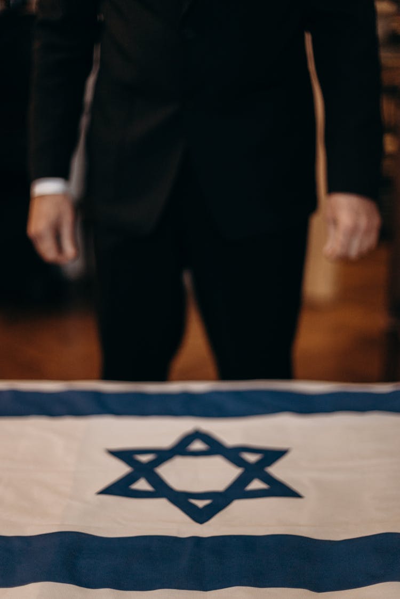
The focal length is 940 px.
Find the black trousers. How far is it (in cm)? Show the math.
Position in the image: (220, 285)
Opposite edges: (97, 288), (298, 294)
Size in pixels = √((298 - 97)² + (294 - 288)²) = 201 px
True size ≈ 42.8 cm
Depth = focal length · true size / size in pixels = 940 · 42.8 / 201 = 200.2 cm
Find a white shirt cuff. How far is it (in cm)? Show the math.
Position in the image: (49, 186)
Opposite edges: (30, 189), (69, 185)
Size in pixels = √((69 - 30)² + (189 - 185)²) = 39 px
True size ≈ 7.9 cm
Depth = focal length · true size / size in pixels = 940 · 7.9 / 39 = 190.4 cm
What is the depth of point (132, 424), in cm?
168.0
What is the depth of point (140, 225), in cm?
191.7
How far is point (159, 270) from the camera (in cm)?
197.5
